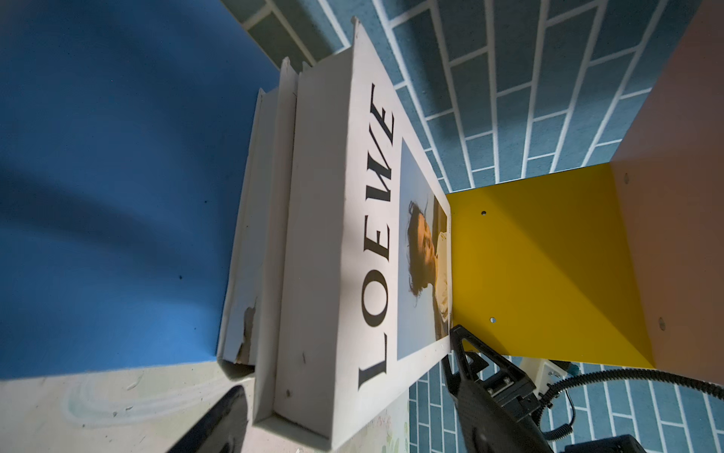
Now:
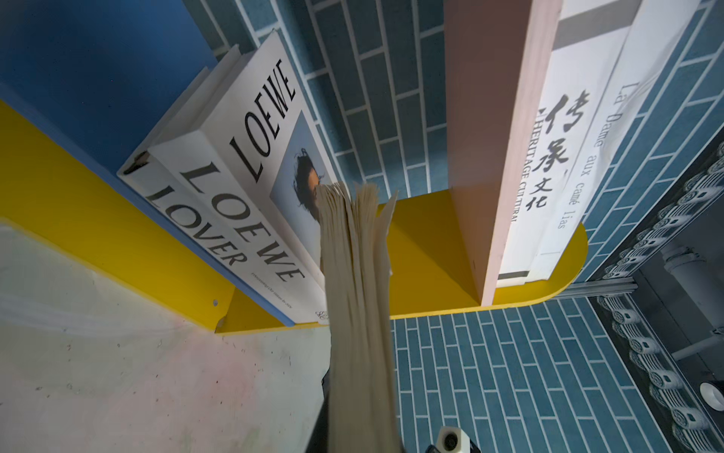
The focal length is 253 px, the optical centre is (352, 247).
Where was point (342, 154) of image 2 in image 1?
[436, 117]
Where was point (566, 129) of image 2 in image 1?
out of view
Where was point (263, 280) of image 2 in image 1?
hidden
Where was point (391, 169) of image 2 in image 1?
[506, 124]
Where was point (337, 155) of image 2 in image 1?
[429, 120]
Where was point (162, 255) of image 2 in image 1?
hidden
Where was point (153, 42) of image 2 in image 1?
[198, 111]
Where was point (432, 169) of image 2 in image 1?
[575, 117]
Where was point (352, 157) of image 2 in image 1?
[449, 119]
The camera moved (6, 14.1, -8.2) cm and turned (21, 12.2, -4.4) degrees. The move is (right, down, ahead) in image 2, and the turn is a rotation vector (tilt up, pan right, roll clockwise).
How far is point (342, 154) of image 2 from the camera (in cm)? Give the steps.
In image 1: (436, 117)
Lens distortion: small, but non-square pixels can throw off triangulation
Estimated depth ≈ 47.4 cm
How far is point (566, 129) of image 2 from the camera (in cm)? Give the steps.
In image 1: out of view, so can't triangulate
Estimated depth ≈ 15.4 cm
